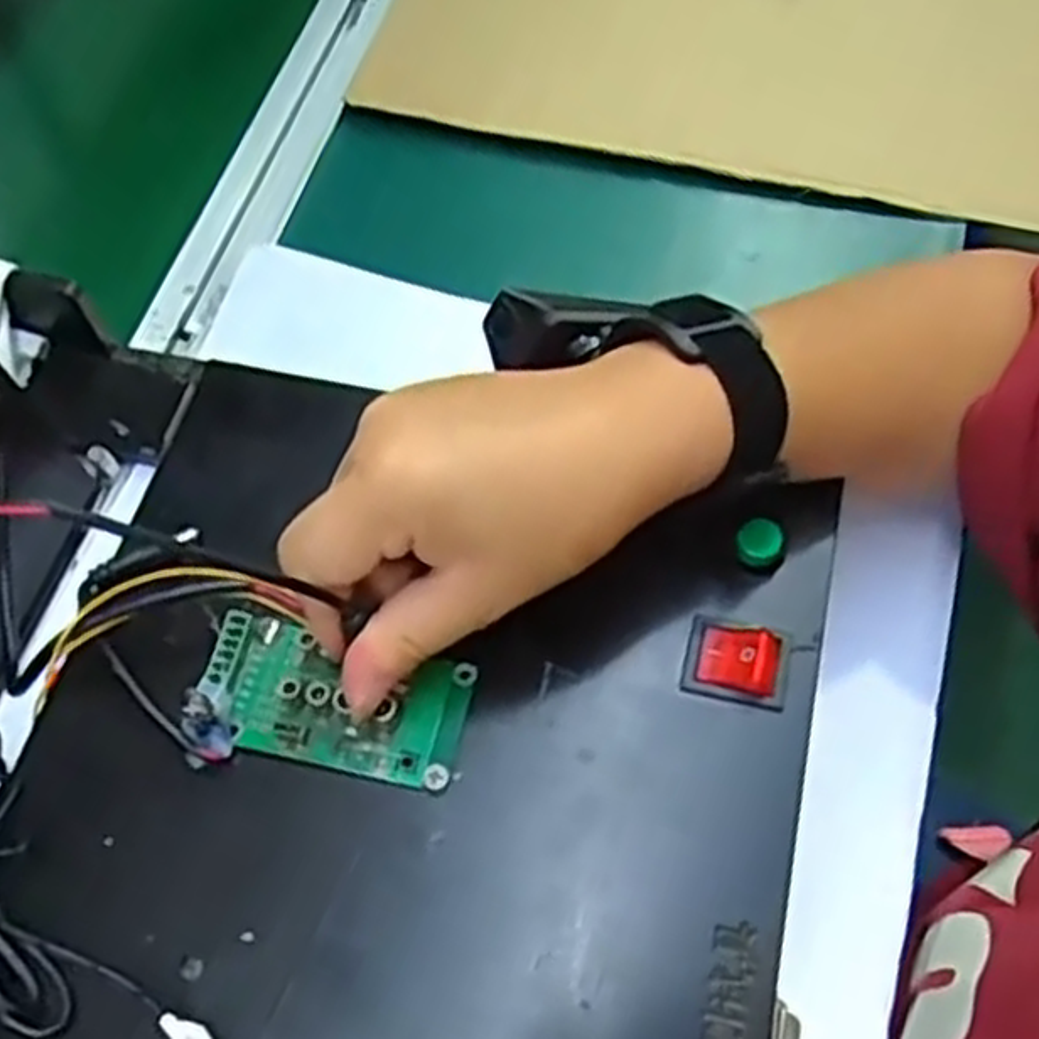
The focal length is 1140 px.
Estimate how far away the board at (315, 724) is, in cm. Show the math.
Edges: (204, 668), (462, 732)
Physical size ≈ 7.9 cm
Size in pixels = √((462 - 204)² + (732 - 668)²) = 266 px
Depth = focal length × physical size / size in pixels = 1140 × 7.9 / 266 = 33.9 cm
